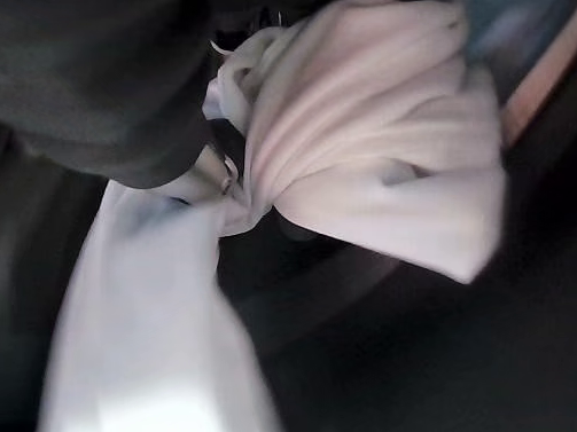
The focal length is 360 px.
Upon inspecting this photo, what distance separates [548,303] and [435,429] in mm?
50

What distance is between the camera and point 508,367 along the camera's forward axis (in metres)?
0.11

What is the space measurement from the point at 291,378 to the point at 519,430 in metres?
0.07

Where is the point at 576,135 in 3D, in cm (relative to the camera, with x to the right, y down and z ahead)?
(9.0, -2.5, 12.2)

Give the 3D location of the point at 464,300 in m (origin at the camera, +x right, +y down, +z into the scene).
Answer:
(0.053, 0.026, 0.117)

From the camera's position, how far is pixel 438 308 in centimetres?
11.8

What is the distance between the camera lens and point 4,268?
0.13 m

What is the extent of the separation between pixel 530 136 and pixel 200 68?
0.11 metres

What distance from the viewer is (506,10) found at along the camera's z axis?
14.2 cm

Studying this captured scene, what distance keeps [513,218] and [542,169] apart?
0.02m

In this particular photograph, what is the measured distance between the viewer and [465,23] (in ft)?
0.39

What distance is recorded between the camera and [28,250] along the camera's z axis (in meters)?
0.13

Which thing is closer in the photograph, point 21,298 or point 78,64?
point 78,64

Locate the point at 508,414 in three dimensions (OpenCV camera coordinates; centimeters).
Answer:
(6.3, 5.7, 11.2)

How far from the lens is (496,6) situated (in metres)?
0.14

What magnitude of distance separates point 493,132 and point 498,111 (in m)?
0.01

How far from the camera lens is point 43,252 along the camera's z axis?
0.13 meters

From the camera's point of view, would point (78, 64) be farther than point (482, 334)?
No

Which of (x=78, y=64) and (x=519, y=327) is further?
(x=519, y=327)

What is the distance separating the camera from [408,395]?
111 millimetres
